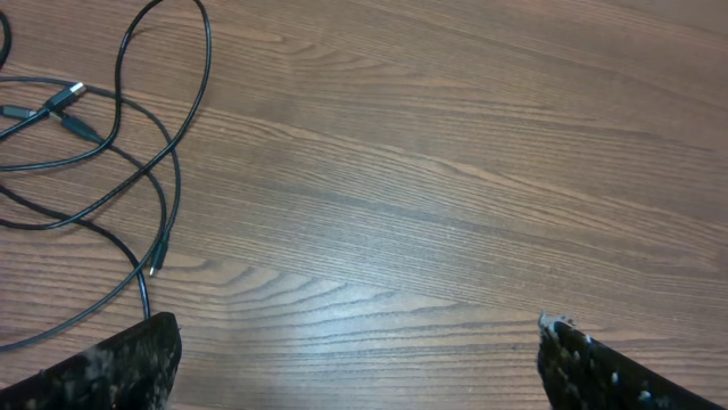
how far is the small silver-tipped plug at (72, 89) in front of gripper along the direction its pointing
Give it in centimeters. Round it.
31 cm
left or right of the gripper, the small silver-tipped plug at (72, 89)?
left
